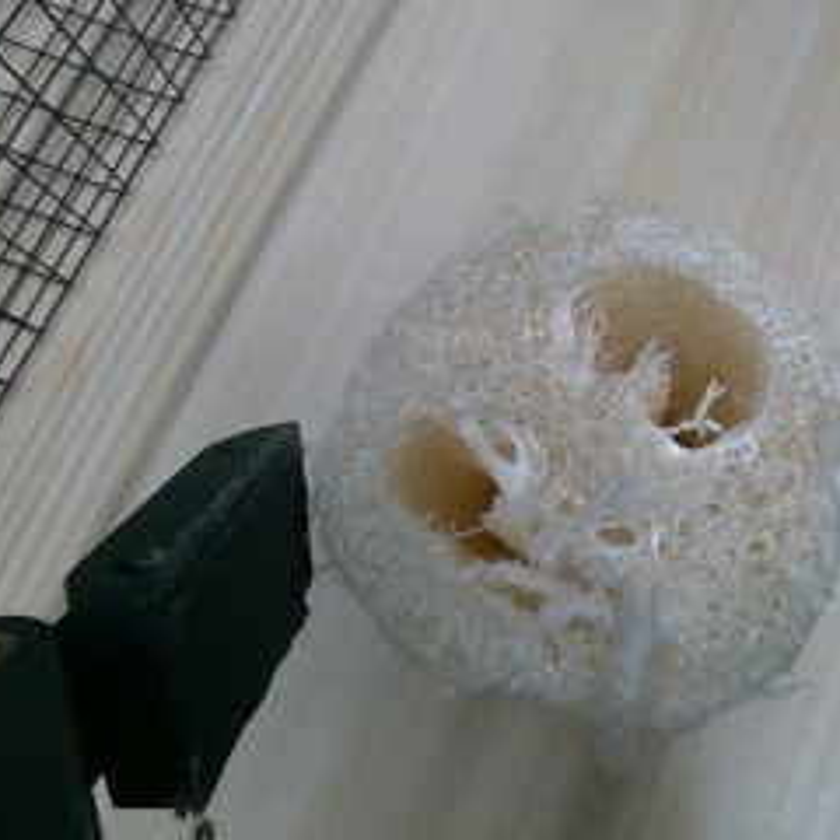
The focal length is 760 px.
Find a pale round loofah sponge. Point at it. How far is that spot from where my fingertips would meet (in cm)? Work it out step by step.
Where the fingertips would meet: at (590, 470), depth ≈ 11.4 cm
Pale round loofah sponge: at (589, 456), depth ≈ 8.3 cm
Forward = object depth - fingertip depth = 8.3 - 11.4 = -3.1 cm
Right of the fingertips ≈ -0.3 cm
Down from the fingertips ≈ -0.3 cm
Distance = √(forward² + right² + down²) = √((-3.1)² + (-0.3)² + (-0.3)²) = 3.1 cm
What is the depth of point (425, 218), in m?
0.178
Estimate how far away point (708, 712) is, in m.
0.074
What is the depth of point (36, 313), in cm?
17.6
